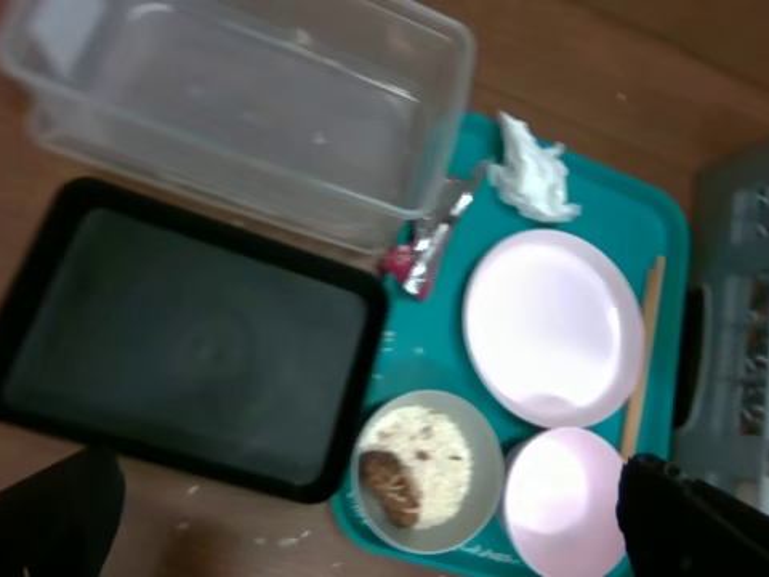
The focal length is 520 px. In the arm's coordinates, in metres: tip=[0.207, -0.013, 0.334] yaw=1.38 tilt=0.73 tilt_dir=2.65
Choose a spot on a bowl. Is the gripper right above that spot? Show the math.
Bowl: pixel (438, 539)
Where the gripper would land: (259, 428)
Gap right in the picture ≈ 0.142 m
Gap up in the picture ≈ -0.084 m
Picture right, in the arm's axes = (cos(yaw), sin(yaw)) = (cos(1.38), sin(1.38)) = (0.190, 0.982)
Picture up, in the arm's axes = (-sin(yaw), cos(yaw)) = (-0.982, 0.190)
Move = gap right * picture right + gap up * picture up = 0.142 * (0.190, 0.982) + (-0.084) * (-0.982, 0.190) = (0.109, 0.123) m
Goal = tip + move = (0.207, -0.013) + (0.109, 0.123) = (0.316, 0.110) m
Length of the move = sqrt(0.109^2 + 0.123^2) = 0.164 m
Lined up (within 0.02 m)? 0.164 >= 0.02, so no
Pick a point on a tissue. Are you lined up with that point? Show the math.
Tissue: pixel (529, 177)
Where the gripper would land: (259, 428)
Gap right in the picture ≈ 0.233 m
Gap up in the picture ≈ 0.231 m
Picture right, in the arm's axes = (cos(yaw), sin(yaw)) = (cos(1.38), sin(1.38)) = (0.190, 0.982)
Picture up, in the arm's axes = (-sin(yaw), cos(yaw)) = (-0.982, 0.190)
Move = gap right * picture right + gap up * picture up = 0.233 * (0.190, 0.982) + 0.231 * (-0.982, 0.190) = (-0.183, 0.273) m
Goal = tip + move = (0.207, -0.013) + (-0.183, 0.273) = (0.024, 0.260) m
Length of the move = sqrt((-0.183)^2 + 0.273^2) = 0.329 m
Lined up (within 0.02 m)? 0.329 >= 0.02, so no
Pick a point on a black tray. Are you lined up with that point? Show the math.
Black tray: pixel (181, 343)
Where the gripper would land: (259, 428)
Gap right in the picture ≈ -0.064 m
Gap up in the picture ≈ 0.065 m
Picture right, in the arm's axes = (cos(yaw), sin(yaw)) = (cos(1.38), sin(1.38)) = (0.190, 0.982)
Picture up, in the arm's axes = (-sin(yaw), cos(yaw)) = (-0.982, 0.190)
Move = gap right * picture right + gap up * picture up = -0.064 * (0.190, 0.982) + 0.065 * (-0.982, 0.190) = (-0.076, -0.050) m
Goal = tip + move = (0.207, -0.013) + (-0.076, -0.050) = (0.131, -0.063) m
Length of the move = sqrt((-0.076)^2 + (-0.050)^2) = 0.091 m
Lined up (within 0.02 m)? 0.091 >= 0.02, so no
